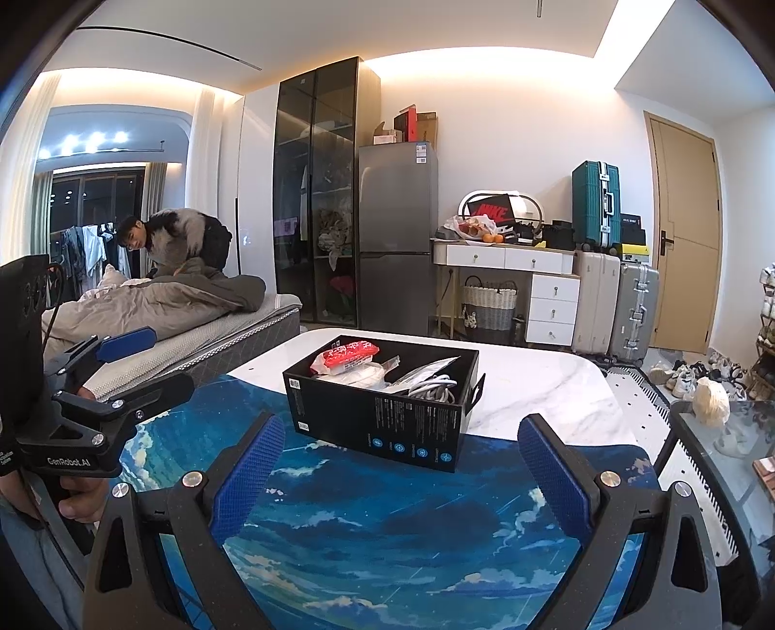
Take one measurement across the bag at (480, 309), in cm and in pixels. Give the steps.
Real size ≈ 42.6 cm
Edge pixels: (462, 307), (513, 314)
Apparent size = sqrt((513 - 462)^2 + (314 - 307)^2) = 51 px
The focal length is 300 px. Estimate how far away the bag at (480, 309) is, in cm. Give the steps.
Distance = focal length * real size / apparent size = 300 * 42.6 / 51 = 250.6 cm
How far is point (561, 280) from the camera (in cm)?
195.5
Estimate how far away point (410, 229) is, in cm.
212.8
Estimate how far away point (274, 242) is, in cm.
291.2
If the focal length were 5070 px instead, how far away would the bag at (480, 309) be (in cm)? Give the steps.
Distance = focal length * real size / apparent size = 5070 * 42.6 / 51 = 4234.9 cm
